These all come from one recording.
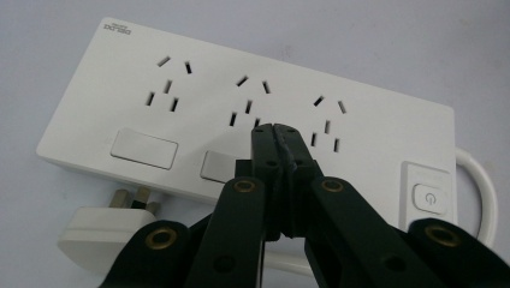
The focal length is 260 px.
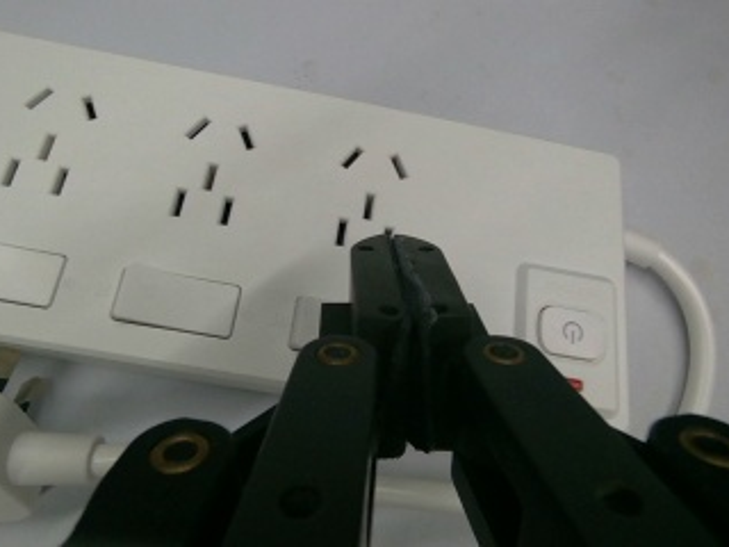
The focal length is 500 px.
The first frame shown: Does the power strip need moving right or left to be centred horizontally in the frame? right
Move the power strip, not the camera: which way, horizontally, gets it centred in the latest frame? right
